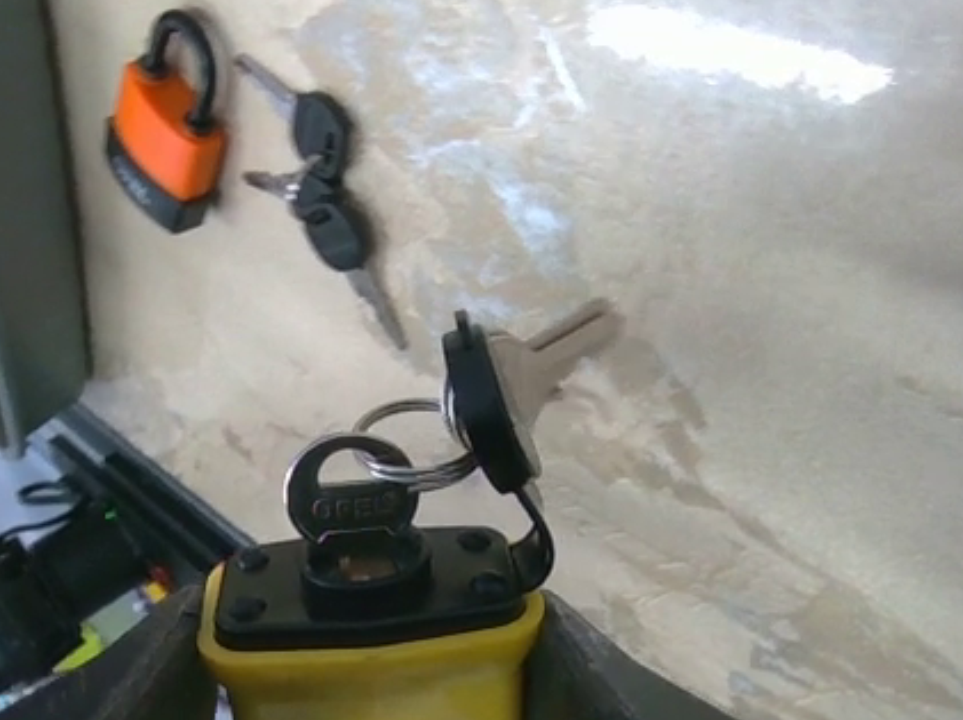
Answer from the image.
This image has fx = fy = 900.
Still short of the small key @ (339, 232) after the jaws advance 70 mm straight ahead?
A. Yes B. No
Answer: A
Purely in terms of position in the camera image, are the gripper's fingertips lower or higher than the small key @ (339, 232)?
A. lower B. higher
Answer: A
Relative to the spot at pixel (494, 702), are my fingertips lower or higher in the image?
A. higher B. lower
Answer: A
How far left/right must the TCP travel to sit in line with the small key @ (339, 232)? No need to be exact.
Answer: Left: 11 mm
